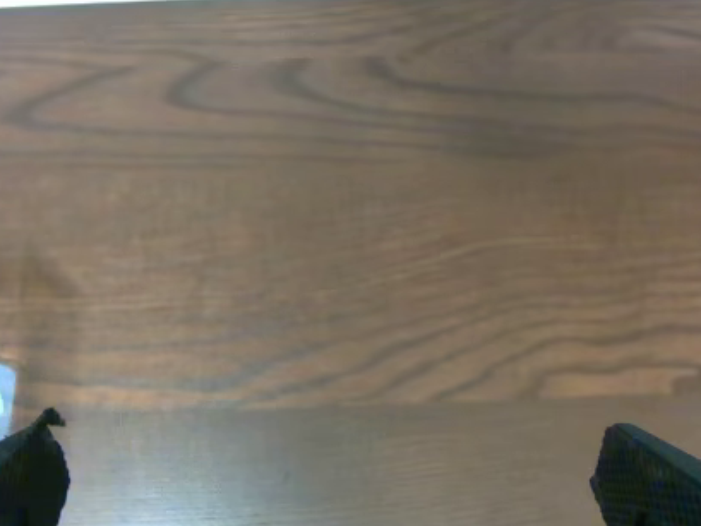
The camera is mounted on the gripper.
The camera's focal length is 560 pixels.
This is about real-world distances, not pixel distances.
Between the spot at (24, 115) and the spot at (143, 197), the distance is 13 centimeters.
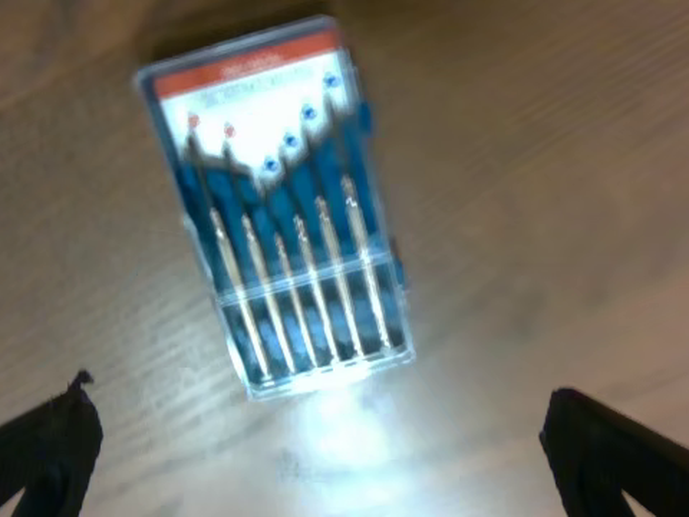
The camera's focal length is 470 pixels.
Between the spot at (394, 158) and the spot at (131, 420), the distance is 16 centimeters.
